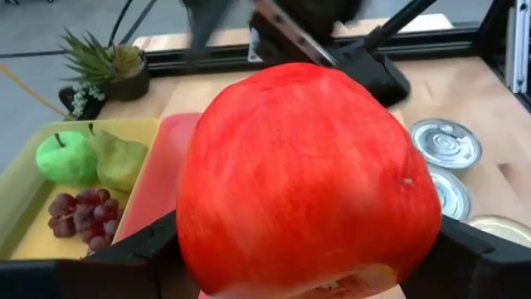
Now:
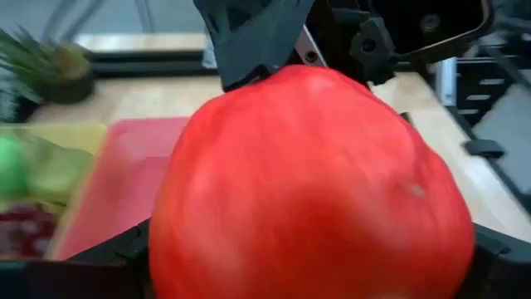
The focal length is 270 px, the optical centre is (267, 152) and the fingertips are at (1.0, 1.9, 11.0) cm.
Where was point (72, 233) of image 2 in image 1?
[132, 217]
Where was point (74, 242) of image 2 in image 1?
[136, 225]
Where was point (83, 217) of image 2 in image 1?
[142, 203]
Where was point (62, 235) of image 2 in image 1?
[126, 218]
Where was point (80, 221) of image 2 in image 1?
[138, 206]
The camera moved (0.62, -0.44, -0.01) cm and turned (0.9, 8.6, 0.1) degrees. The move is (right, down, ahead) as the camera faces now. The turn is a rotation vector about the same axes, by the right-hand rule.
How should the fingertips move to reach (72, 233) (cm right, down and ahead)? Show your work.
Same point in image 1: (132, 217)
Lens distortion: small
With the camera's turn undone = (132, 217) rotated by (-0.9, -8.6, -0.1) degrees = (76, 228)
Parallax in y = 228 - 233 = -5 px, too small to triangulate
Depth ≈ 26.0 cm
Right of the camera ≈ -19.1 cm
Down from the camera ≈ 8.0 cm
Offset = (right, down, depth) - fingertips = (-19.1, 8.0, 26.0) - (1.0, 1.9, 11.0) = (-20.1, 6.1, 15.0) cm
Would closing now pinch that exact spot? no
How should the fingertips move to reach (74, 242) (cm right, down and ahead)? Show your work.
Same point in image 1: (136, 225)
Lens distortion: small
With the camera's turn undone = (136, 225) rotated by (-0.9, -8.6, -0.1) degrees = (81, 237)
Parallax in x = 81 - 74 = 7 px, too small to triangulate
Depth ≈ 26.2 cm
Right of the camera ≈ -19.1 cm
Down from the camera ≈ 8.8 cm
Offset = (right, down, depth) - fingertips = (-19.1, 8.8, 26.2) - (1.0, 1.9, 11.0) = (-20.1, 6.9, 15.2) cm
Would closing now pinch that exact spot? no
